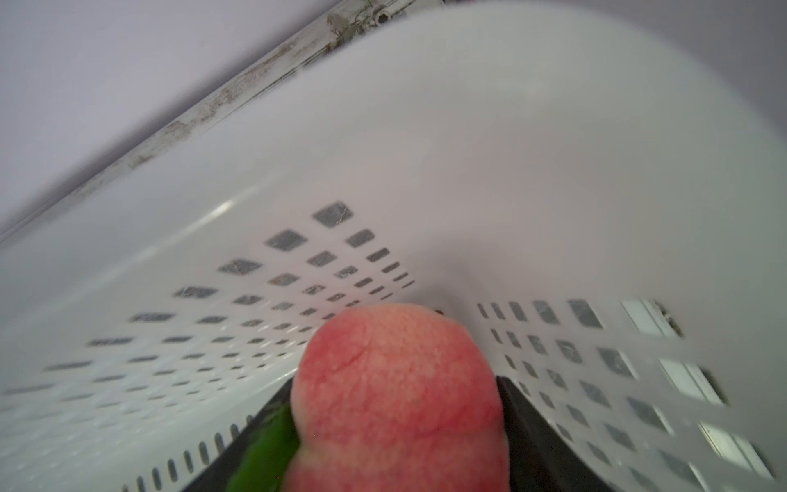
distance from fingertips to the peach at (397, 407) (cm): 3.2
